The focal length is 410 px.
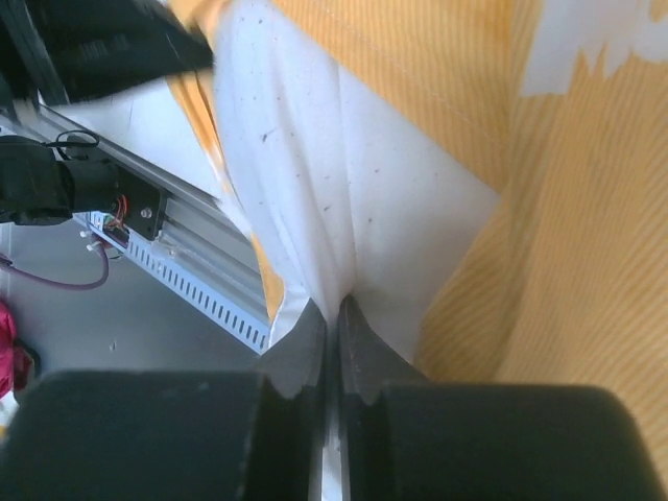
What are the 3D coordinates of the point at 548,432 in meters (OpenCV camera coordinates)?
(0.016, 0.013, 0.030)

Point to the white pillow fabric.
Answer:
(344, 198)

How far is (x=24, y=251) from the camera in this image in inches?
27.07

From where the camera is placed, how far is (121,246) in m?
0.55

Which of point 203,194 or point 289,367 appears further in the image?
point 203,194

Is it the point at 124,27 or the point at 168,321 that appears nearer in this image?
the point at 124,27

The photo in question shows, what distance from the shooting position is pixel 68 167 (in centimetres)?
45.7

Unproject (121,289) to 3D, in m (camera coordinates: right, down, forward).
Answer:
(-0.301, 0.047, 0.570)

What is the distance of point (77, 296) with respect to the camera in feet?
2.06

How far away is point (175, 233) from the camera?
493 mm

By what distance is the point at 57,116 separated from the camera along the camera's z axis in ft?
1.88

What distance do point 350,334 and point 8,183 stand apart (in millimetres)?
444

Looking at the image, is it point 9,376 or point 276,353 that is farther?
point 9,376

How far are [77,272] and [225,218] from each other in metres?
0.33

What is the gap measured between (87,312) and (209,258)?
11.42 inches

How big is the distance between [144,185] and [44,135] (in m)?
0.24

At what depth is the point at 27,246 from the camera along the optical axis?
0.68m

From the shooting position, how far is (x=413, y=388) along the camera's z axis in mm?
34
